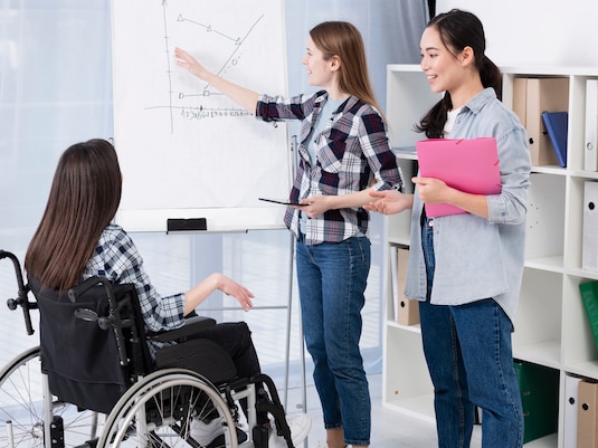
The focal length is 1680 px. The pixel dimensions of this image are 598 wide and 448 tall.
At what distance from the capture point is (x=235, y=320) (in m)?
6.74

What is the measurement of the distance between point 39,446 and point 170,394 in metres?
1.33

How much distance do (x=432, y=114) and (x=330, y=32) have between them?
20.2 inches

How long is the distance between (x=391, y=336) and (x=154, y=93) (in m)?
1.62

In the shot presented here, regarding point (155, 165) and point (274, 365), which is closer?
point (155, 165)

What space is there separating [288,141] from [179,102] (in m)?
0.39

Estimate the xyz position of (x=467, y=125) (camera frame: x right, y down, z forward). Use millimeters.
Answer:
(431, -251, 4297)

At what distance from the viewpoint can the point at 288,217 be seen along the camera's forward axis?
5.24 metres

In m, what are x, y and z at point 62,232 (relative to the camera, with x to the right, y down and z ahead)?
(-0.58, 0.02, 4.14)

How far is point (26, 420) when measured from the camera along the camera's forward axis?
6097 mm

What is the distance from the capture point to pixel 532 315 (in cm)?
585

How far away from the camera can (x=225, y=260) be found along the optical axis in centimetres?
667

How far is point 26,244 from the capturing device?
604cm

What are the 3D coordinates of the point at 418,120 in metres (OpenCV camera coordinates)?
(0.45, -0.39, 6.36)

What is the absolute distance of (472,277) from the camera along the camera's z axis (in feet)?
13.9

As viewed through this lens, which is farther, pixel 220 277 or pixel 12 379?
pixel 12 379

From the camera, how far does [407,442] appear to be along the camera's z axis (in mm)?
5849

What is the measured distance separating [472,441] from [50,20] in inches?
81.7

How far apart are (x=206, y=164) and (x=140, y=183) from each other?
23 cm

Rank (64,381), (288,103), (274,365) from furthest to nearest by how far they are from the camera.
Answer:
(274,365) > (288,103) > (64,381)

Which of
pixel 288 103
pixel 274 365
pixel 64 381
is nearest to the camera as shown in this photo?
pixel 64 381

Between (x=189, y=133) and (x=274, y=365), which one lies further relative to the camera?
(x=274, y=365)

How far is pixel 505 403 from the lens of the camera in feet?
14.1
